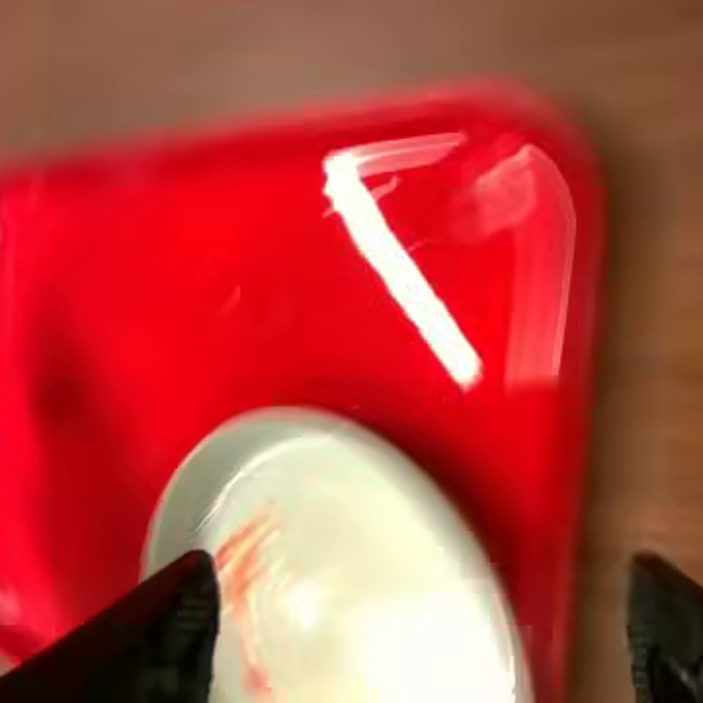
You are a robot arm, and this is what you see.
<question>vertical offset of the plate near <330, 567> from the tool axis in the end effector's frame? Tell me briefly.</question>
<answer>It's 11.1 centimeters down in the gripper's frame.</answer>
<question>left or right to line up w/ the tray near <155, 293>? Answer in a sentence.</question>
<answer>From the hand's current position, the tray near <155, 293> is to the left.</answer>
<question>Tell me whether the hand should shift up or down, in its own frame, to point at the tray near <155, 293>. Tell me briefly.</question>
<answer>Shift down.</answer>
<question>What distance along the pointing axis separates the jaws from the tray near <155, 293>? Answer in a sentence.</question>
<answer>The remaining forward travel before the fingers are even with the tray near <155, 293> is 22.1 centimeters.</answer>
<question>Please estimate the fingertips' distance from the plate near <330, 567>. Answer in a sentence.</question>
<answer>Measured from the fingertips, the plate near <330, 567> is 16.8 centimeters away.</answer>
